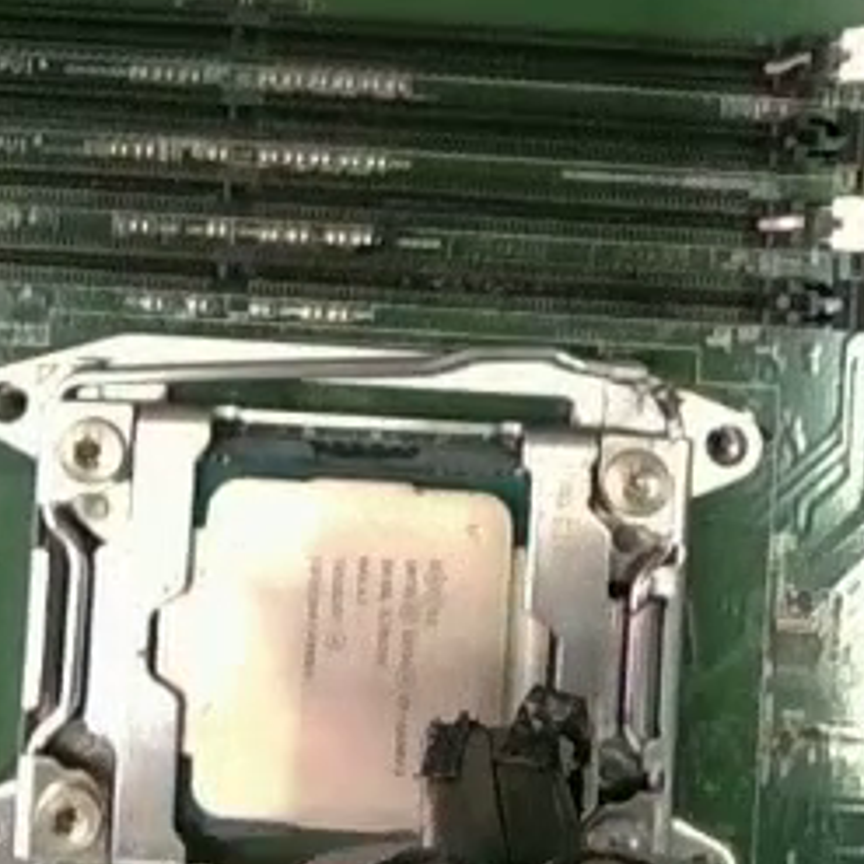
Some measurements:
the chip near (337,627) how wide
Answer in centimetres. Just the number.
4.4
